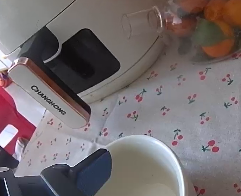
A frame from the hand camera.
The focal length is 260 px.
Which is the closer of the two, point x=135, y=2 or the bowls @ x=148, y=183? The bowls @ x=148, y=183.
how far is the bowls @ x=148, y=183 from point x=182, y=33 in real life About 6.6 inches.
Find the distance between point x=233, y=27 and the camera. About 10.3 inches.
